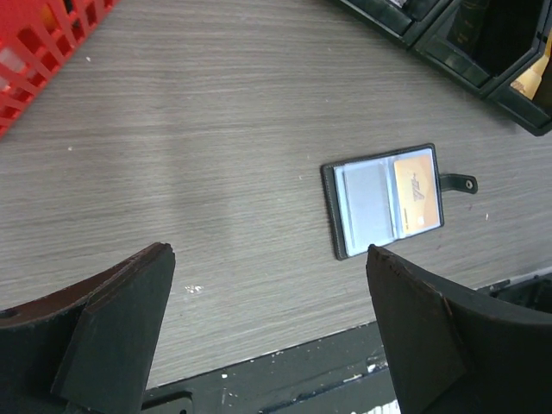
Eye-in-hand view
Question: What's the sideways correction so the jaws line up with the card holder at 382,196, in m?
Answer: 0.121 m right

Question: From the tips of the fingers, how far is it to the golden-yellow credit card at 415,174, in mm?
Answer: about 297 mm

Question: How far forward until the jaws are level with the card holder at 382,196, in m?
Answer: about 0.166 m

